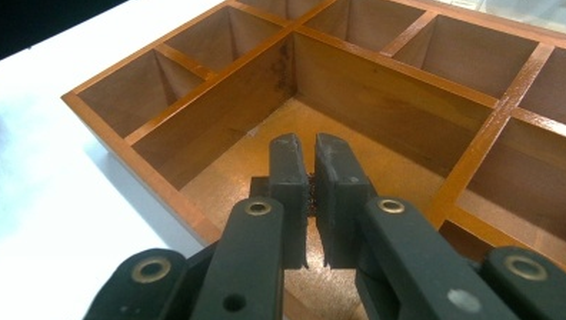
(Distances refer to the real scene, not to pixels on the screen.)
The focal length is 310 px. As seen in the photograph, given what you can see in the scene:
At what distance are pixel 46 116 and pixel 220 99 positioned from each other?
6.64 inches

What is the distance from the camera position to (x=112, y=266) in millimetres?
165

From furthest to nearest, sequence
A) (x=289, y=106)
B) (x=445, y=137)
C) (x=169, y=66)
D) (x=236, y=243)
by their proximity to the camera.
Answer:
(x=289, y=106) → (x=169, y=66) → (x=445, y=137) → (x=236, y=243)

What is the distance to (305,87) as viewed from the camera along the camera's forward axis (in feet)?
0.72

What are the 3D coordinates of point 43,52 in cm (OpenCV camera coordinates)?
(-23.8, -10.7, 30.8)

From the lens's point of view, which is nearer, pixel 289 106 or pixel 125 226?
pixel 125 226

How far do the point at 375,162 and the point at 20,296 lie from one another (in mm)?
206

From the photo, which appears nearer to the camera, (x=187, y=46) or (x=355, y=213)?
(x=355, y=213)

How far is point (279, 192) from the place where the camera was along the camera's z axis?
0.260 ft

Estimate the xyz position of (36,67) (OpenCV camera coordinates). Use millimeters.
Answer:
(-232, -87, 291)

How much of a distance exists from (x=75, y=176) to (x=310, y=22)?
0.19 meters

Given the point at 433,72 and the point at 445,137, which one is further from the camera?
the point at 433,72

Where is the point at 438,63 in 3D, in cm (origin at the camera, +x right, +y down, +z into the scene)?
(10.5, -6.6, 21.0)

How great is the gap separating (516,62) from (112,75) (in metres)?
0.24

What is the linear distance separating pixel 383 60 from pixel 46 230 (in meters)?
0.22

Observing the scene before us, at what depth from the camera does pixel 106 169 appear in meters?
0.21

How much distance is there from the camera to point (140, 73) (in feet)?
0.65

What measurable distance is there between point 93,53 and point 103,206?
0.19m

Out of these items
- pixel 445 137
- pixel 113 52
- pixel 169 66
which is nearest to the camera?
pixel 445 137

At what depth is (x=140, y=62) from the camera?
0.640 feet

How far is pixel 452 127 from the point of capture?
160mm

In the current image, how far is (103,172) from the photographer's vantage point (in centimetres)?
20.6

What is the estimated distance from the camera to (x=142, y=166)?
13.9 centimetres
